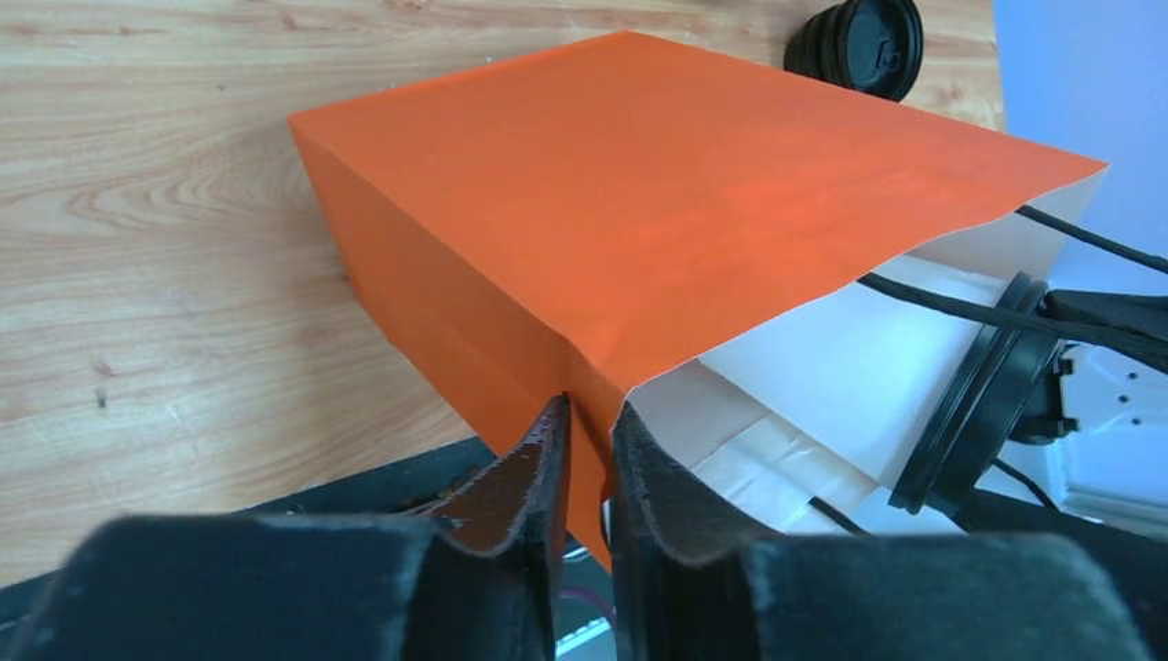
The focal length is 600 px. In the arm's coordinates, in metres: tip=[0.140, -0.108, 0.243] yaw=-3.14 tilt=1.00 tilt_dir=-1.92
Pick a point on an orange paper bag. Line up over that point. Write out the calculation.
Orange paper bag: pixel (598, 198)
Where the gripper would land: (506, 390)
Error right in the picture ≈ 0.018 m
Error up in the picture ≈ 0.061 m
Picture right, in the arm's axes = (cos(yaw), sin(yaw)) = (cos(-3.14), sin(-3.14)) = (-1.000, -0.002)
Picture up, in the arm's axes = (-sin(yaw), cos(yaw)) = (0.002, -1.000)
Move = error right × picture right + error up × picture up = 0.018 × (-1.000, -0.002) + 0.061 × (0.002, -1.000) = (-0.018, -0.061) m
Goal = tip + move = (0.140, -0.108) + (-0.018, -0.061) = (0.122, -0.169) m
Length of the move = √((-0.018)² + (-0.061)²) = 0.064 m
Lined up before moving (within 0.02 m)? 0.064 ≥ 0.02, so no
